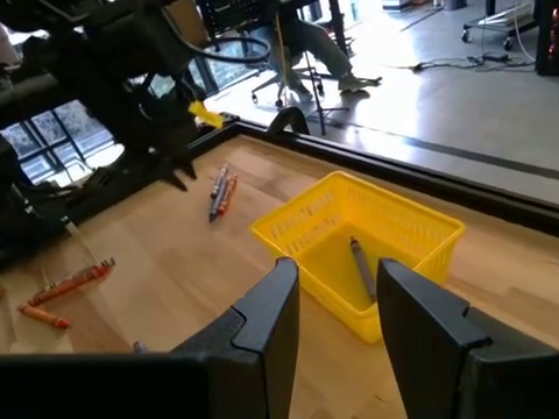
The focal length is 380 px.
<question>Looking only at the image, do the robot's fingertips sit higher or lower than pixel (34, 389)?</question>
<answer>The robot's fingertips are higher in the image.</answer>
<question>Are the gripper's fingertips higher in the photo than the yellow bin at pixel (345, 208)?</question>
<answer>No.</answer>
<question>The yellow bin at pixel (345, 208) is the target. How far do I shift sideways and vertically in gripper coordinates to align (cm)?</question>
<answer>Move 2.8 cm to the right and 8.3 cm down.</answer>
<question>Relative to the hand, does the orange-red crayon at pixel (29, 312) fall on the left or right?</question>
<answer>My answer: left.</answer>
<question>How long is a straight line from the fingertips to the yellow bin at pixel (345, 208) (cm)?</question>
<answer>28.7 cm from the fingertips.</answer>
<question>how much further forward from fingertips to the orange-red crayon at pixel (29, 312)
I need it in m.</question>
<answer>Close to 0.245 m.</answer>
